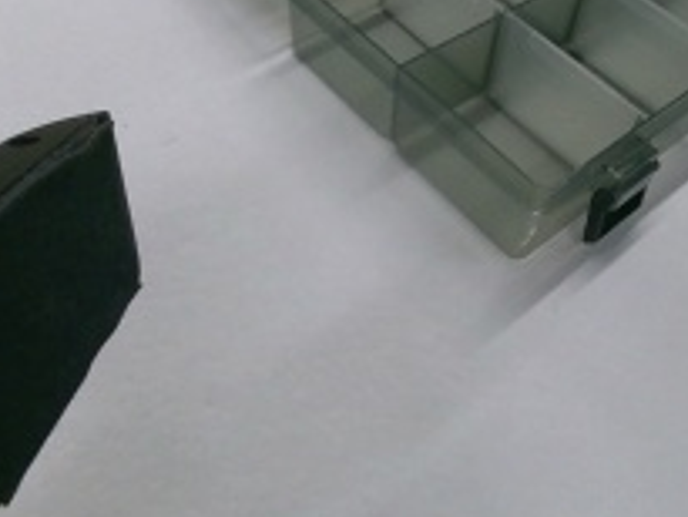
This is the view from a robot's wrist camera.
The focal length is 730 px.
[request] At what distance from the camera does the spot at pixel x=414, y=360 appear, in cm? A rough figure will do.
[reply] 22 cm
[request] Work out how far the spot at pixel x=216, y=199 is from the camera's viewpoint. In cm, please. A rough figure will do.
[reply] 25 cm
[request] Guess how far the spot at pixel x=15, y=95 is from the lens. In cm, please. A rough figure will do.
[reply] 27 cm
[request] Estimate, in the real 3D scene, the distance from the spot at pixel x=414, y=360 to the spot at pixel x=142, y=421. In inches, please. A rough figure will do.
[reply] 3 in
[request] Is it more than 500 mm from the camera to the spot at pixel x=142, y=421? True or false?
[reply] False
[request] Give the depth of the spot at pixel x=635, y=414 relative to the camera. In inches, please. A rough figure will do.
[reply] 8 in
